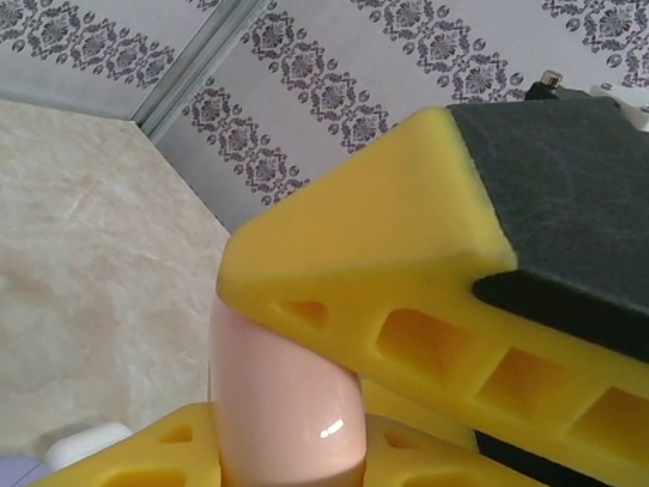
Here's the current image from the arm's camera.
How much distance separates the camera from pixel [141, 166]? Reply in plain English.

64.5 cm, roughly.

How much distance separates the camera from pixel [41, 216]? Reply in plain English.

44.2 cm, roughly.

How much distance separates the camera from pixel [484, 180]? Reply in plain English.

6.7 cm, roughly.

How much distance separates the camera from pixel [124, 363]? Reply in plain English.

39.3 cm, roughly.

